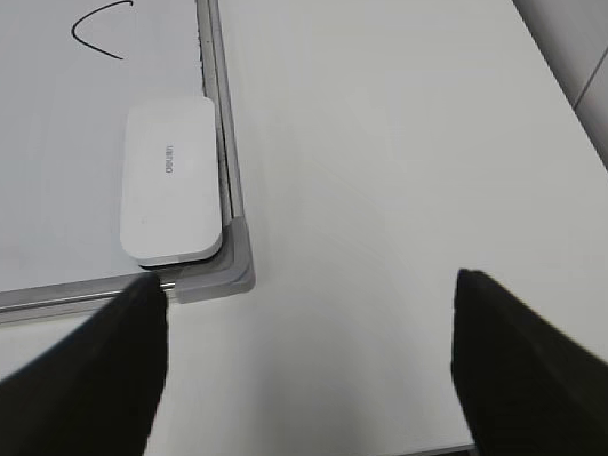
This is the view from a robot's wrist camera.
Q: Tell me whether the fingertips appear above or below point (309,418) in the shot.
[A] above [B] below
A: A
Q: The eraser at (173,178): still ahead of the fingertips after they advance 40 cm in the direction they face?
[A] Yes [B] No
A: B
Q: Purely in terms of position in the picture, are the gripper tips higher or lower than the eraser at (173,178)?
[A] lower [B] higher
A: A
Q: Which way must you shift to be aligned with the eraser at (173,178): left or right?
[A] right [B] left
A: B
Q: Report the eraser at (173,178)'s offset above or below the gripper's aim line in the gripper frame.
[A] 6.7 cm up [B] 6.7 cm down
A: B
